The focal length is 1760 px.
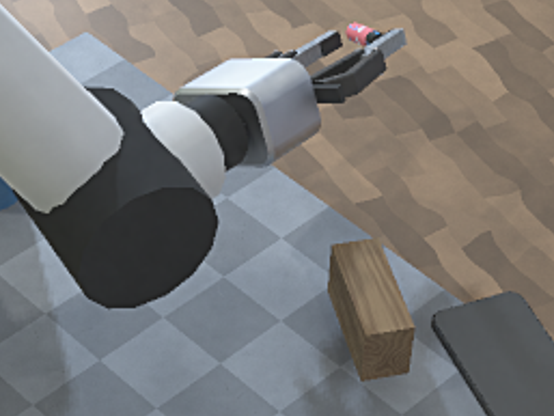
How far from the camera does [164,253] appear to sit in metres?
1.100

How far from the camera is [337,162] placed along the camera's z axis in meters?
1.376

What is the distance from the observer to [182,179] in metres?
1.077

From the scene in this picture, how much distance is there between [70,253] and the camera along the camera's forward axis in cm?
107.4
